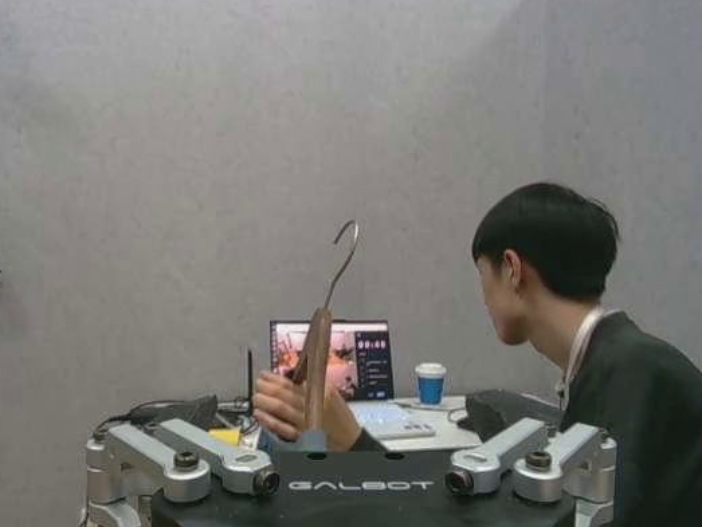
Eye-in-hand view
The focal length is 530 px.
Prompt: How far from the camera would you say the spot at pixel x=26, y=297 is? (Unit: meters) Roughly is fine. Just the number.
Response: 1.4

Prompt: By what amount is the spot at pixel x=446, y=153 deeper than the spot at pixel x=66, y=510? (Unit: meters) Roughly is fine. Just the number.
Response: 0.3

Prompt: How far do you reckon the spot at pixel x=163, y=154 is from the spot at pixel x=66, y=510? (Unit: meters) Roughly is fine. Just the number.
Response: 1.1

